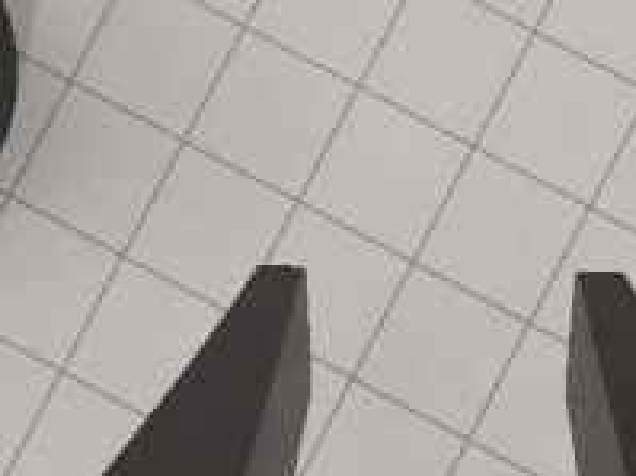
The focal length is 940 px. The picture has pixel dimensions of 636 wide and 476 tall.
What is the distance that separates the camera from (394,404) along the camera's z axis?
0.146 metres

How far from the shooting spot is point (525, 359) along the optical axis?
14.3 cm

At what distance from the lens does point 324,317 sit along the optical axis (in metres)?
0.147

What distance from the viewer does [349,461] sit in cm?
14.8
